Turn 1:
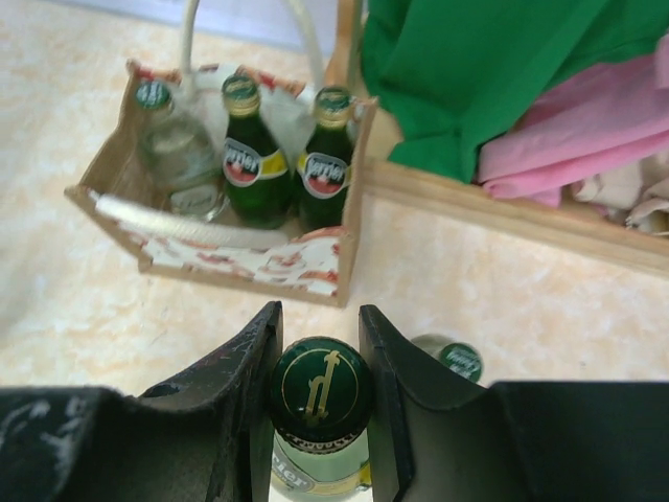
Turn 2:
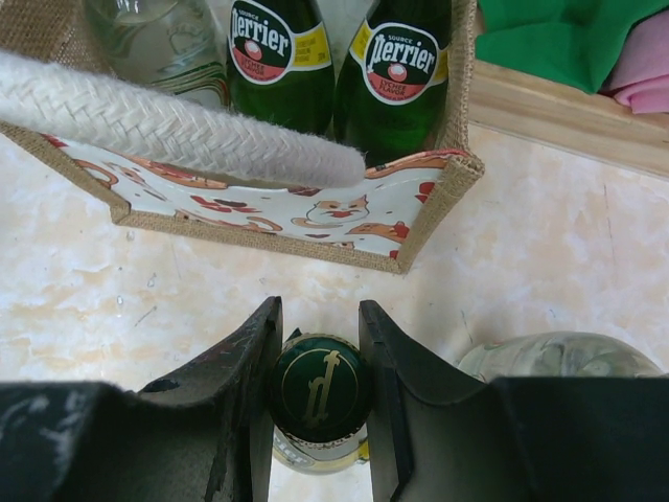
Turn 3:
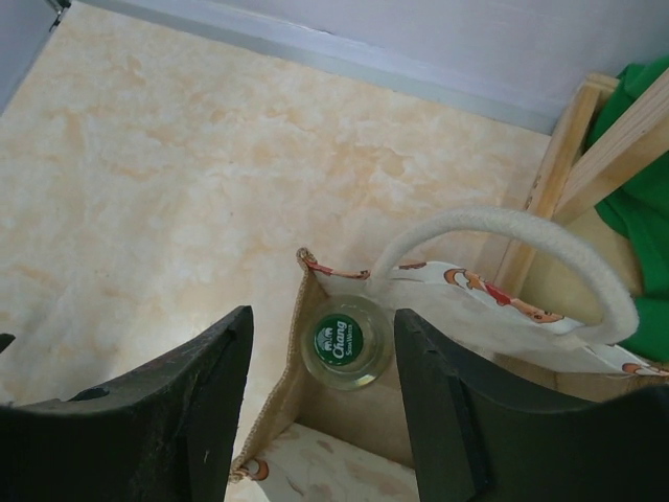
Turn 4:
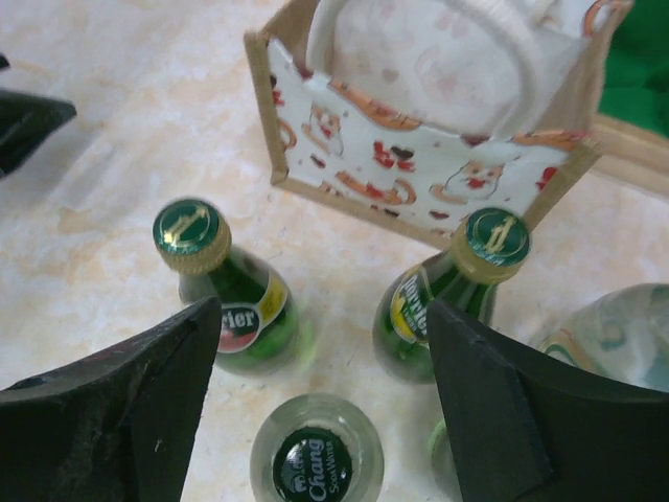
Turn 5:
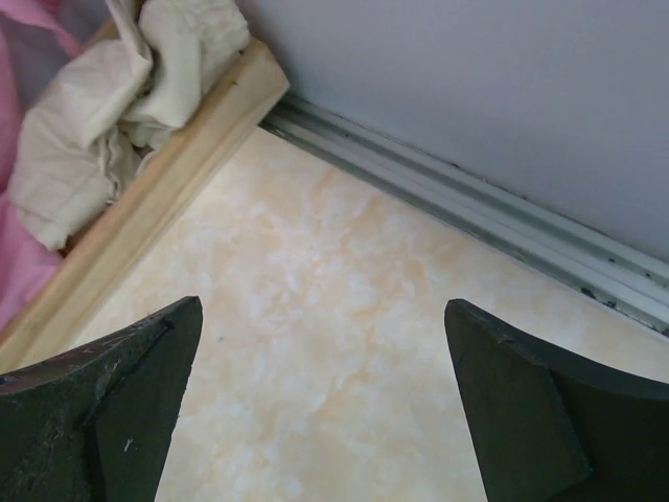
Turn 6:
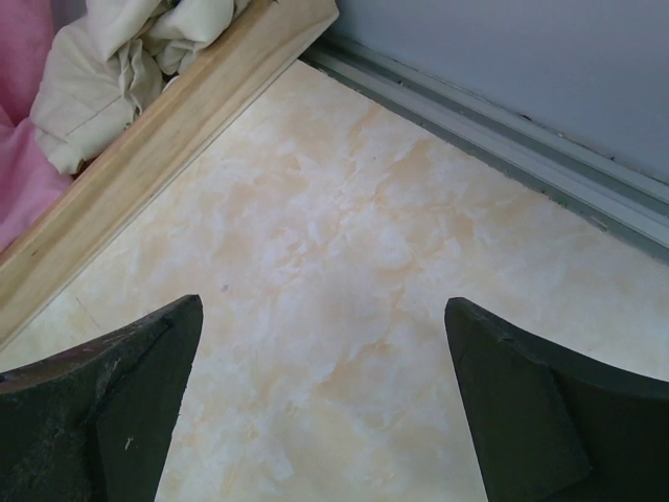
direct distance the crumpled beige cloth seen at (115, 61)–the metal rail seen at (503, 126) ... 28.9 cm
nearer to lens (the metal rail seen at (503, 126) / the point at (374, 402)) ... the point at (374, 402)
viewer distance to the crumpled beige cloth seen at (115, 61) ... 31.1 cm
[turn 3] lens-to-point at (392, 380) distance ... 36.3 cm
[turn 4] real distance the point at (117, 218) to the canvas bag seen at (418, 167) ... 26.9 cm
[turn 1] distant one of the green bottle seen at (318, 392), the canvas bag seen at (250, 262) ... the canvas bag
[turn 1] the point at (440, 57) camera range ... 41.0 cm
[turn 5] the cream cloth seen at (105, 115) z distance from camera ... 32.2 cm
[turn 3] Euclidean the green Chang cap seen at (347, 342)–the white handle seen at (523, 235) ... 10.7 cm
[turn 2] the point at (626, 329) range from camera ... 29.8 cm
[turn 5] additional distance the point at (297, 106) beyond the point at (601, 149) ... 18.6 cm
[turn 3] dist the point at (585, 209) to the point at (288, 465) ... 27.6 cm
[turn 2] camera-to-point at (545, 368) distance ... 17.6 cm
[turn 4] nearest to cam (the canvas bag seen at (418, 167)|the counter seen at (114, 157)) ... the canvas bag
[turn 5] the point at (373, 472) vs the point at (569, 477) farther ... the point at (373, 472)
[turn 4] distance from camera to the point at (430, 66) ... 36.2 cm
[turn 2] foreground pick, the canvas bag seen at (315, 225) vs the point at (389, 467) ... the point at (389, 467)
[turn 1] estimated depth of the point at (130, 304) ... 41.5 cm
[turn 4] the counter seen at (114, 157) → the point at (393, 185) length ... 27.6 cm
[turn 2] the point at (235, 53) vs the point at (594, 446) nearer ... the point at (594, 446)
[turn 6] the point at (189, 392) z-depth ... 26.1 cm
